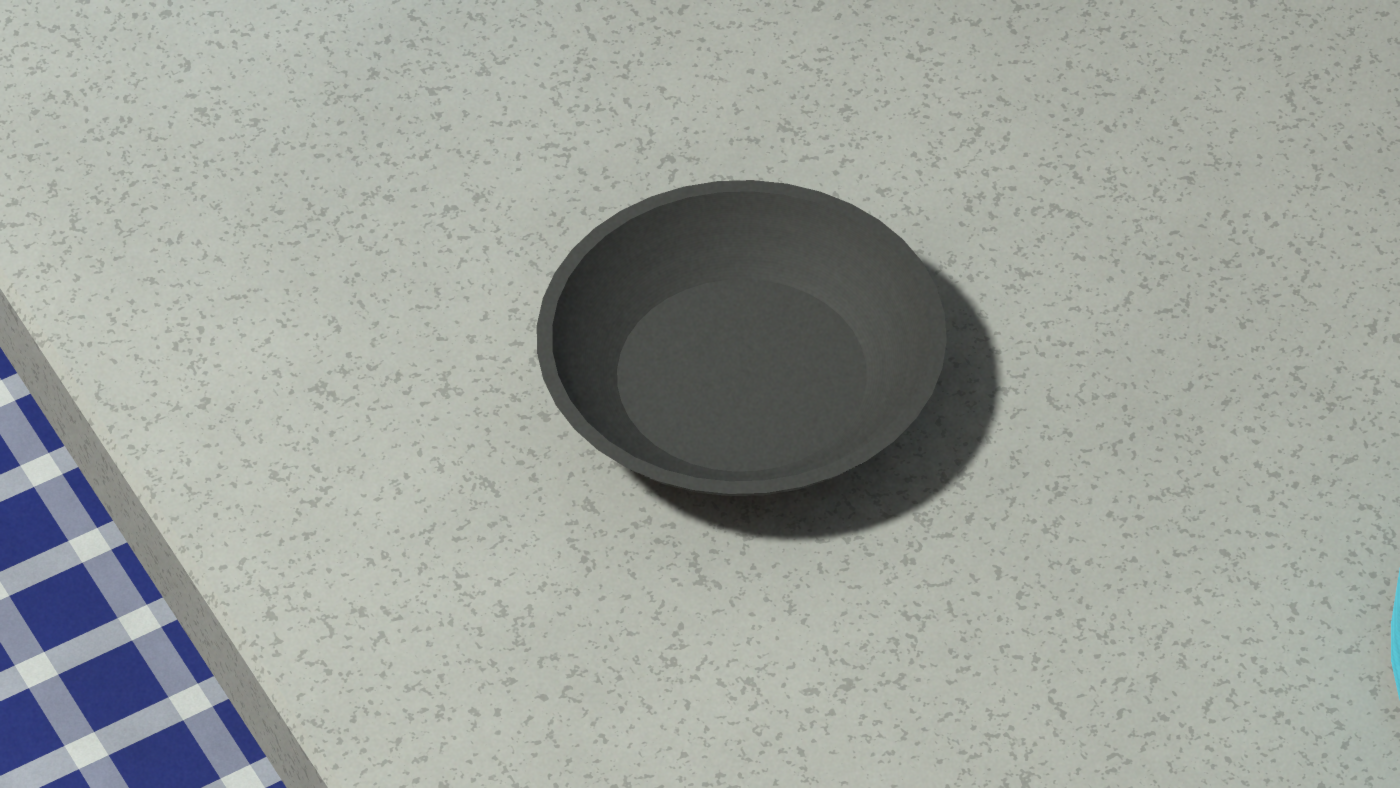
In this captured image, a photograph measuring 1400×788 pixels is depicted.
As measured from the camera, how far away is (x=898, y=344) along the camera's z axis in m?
0.94

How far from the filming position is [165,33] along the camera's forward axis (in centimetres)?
101.0

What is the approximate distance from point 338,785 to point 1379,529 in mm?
203

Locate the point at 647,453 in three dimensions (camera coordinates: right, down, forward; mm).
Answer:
(-10, 11, 928)

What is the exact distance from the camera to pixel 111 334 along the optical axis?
0.96 meters

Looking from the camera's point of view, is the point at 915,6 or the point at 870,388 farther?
the point at 915,6

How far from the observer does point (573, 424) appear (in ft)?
3.02

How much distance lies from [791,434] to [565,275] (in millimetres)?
54

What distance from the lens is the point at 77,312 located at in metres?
0.96

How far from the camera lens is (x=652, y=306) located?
0.95 meters

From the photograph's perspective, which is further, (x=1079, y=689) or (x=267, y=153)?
(x=267, y=153)

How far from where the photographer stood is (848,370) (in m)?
0.94

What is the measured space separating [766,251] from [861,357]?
0.03 m

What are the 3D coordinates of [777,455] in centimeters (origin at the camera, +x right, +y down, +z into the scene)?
(1.5, 1.2, 93.1)

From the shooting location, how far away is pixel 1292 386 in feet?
3.10

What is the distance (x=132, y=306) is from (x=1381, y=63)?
0.852 ft
